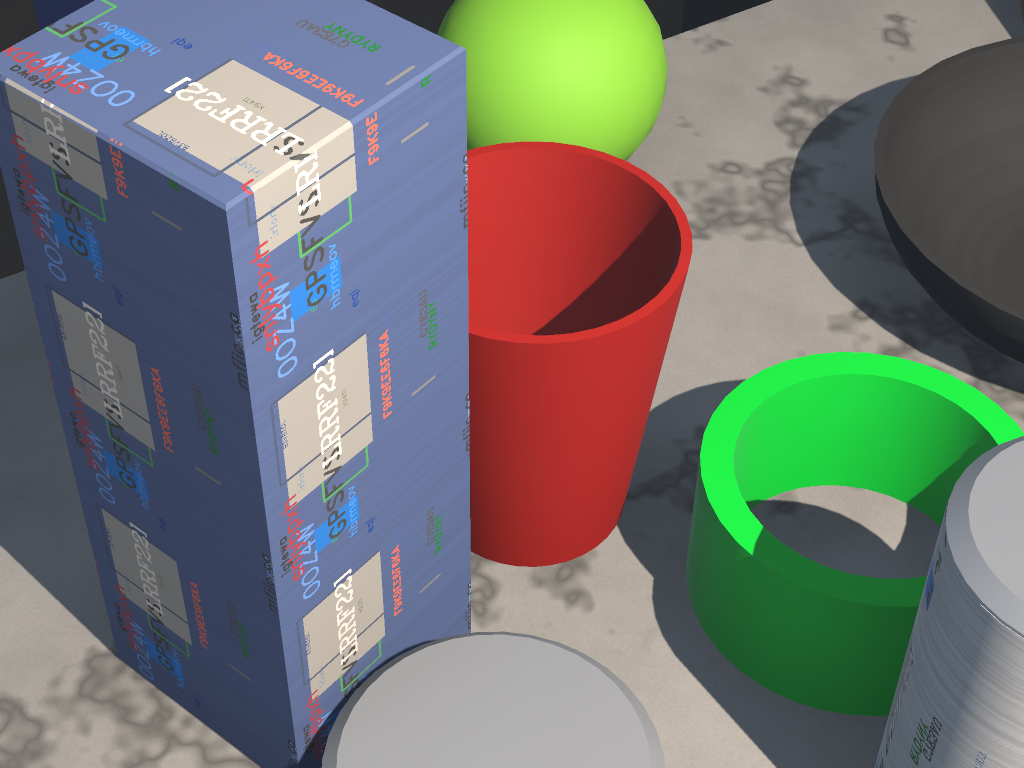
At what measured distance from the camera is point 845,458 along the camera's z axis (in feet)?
1.77

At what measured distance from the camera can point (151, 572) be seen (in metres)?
0.45

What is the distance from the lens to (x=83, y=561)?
52.5 cm

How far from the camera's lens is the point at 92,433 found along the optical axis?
424 millimetres

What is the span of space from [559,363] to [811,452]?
0.392 feet

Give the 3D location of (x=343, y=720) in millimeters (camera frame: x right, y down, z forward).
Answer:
(-42, 84, 446)

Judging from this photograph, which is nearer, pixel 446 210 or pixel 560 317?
pixel 446 210

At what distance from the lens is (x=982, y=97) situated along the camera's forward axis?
64.1 centimetres

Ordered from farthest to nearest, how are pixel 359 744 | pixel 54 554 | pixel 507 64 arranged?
1. pixel 507 64
2. pixel 54 554
3. pixel 359 744

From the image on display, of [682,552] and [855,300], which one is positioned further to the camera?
[855,300]

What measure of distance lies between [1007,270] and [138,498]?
0.33m

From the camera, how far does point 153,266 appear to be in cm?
35.8

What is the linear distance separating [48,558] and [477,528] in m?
0.13

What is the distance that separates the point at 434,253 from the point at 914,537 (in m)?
0.21

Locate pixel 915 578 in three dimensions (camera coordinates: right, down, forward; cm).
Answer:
(10.5, 5.0, 46.2)

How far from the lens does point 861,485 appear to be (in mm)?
548

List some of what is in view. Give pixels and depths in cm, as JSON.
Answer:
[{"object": "cup", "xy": [570, 390], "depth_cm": 46.1}]

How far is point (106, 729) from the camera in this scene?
48.3 cm
